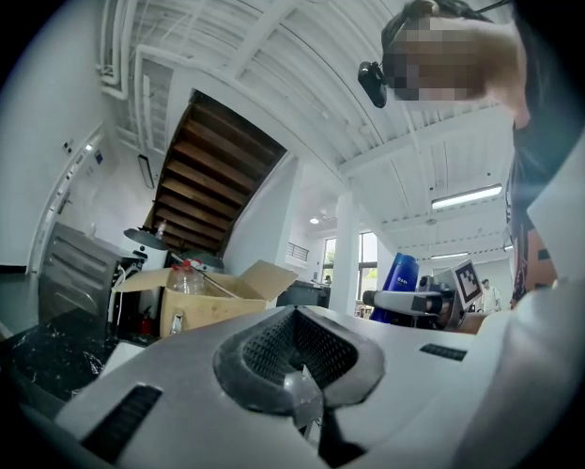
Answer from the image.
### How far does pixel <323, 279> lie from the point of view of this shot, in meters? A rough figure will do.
5.5

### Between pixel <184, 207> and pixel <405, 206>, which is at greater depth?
pixel <405, 206>

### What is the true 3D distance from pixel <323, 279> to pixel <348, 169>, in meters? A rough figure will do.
4.7

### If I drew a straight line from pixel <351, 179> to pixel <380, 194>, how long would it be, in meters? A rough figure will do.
0.7

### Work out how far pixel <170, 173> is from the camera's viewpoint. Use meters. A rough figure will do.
1.5

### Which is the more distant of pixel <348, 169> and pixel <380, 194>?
pixel <380, 194>

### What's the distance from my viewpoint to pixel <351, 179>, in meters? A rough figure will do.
2.0

